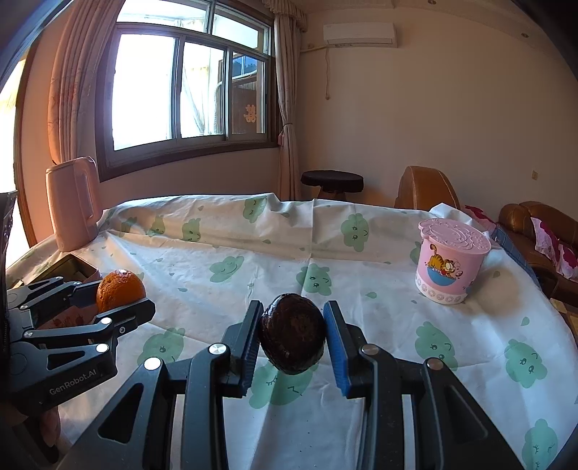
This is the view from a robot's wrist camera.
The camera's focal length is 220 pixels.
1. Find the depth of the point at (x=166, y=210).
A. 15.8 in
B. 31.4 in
A
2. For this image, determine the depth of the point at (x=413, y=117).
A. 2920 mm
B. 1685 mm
B
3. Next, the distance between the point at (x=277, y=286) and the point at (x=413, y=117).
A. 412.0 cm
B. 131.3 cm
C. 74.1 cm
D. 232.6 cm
D
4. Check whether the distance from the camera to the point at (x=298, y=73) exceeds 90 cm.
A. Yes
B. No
A
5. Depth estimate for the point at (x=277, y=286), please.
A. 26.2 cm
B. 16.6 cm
A
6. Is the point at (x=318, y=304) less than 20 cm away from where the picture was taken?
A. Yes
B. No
B
